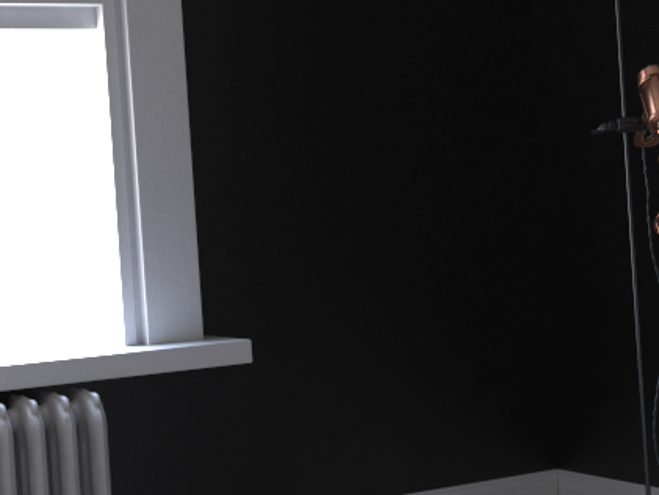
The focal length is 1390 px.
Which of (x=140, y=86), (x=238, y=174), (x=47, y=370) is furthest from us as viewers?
(x=238, y=174)

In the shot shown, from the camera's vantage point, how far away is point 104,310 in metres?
4.33

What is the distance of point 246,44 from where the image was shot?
4317 millimetres

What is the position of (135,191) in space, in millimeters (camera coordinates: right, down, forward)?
(-562, -161, 3984)

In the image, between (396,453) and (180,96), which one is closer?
(180,96)

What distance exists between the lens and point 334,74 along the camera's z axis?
4478 mm

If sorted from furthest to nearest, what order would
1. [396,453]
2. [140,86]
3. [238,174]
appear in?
1. [396,453]
2. [238,174]
3. [140,86]

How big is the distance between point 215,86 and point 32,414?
124 cm

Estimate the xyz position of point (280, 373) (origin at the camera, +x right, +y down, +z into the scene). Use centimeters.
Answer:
(-15, 40, 436)

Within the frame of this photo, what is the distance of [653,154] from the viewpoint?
4440 millimetres

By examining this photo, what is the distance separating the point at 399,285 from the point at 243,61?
905mm

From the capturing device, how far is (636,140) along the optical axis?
3.55 meters

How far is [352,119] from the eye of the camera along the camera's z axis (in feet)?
14.8

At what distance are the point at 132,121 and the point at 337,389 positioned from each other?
1123 millimetres

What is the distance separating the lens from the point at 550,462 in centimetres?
490

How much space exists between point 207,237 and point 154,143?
38 cm

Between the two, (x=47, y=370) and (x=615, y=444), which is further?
(x=615, y=444)

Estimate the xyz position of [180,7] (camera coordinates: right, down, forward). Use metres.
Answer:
(-0.44, -0.70, 4.05)

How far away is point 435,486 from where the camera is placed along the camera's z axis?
4.65 m

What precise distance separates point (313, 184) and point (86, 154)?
73cm

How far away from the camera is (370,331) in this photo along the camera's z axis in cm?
453

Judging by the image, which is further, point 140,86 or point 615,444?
point 615,444

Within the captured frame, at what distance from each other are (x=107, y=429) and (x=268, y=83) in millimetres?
1283
